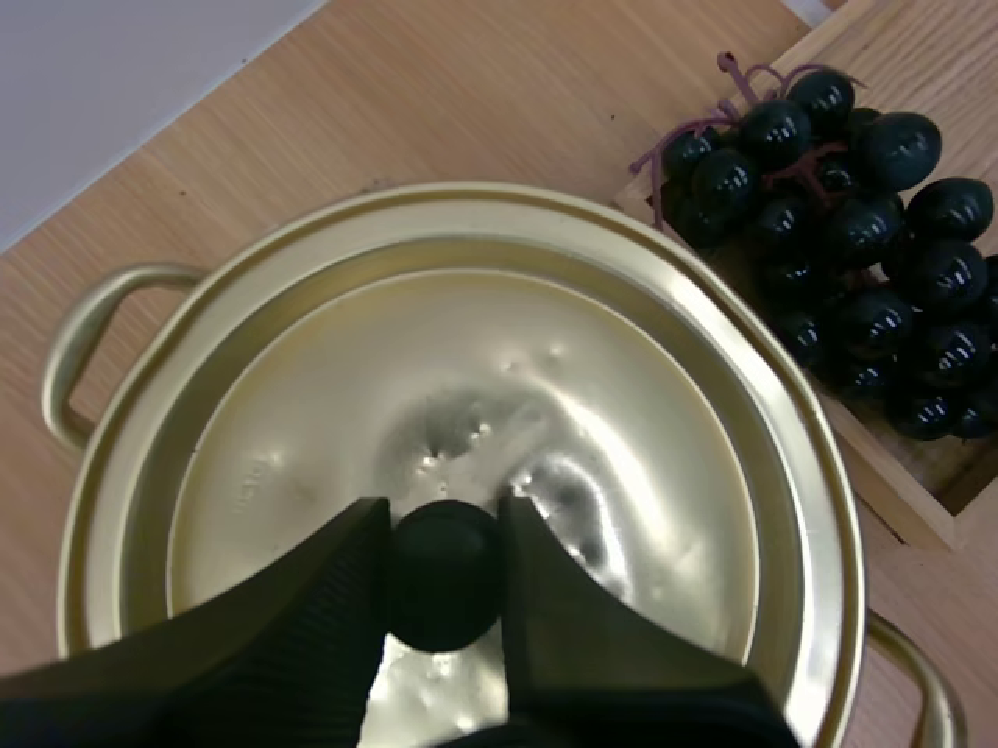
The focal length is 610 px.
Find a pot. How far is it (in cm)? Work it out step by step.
Pixel: (470, 342)
Endpoints: (43, 390), (848, 488)
Span in pixels = sqrt((848 - 43)^2 + (488 - 390)^2) = 811 px
True span ≈ 18.5 cm
Depth = focal length * true span / span in pixels = 610 * 18.5 / 811 = 13.9 cm
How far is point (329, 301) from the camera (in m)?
0.144
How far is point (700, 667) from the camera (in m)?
0.060
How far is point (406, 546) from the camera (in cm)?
11.8
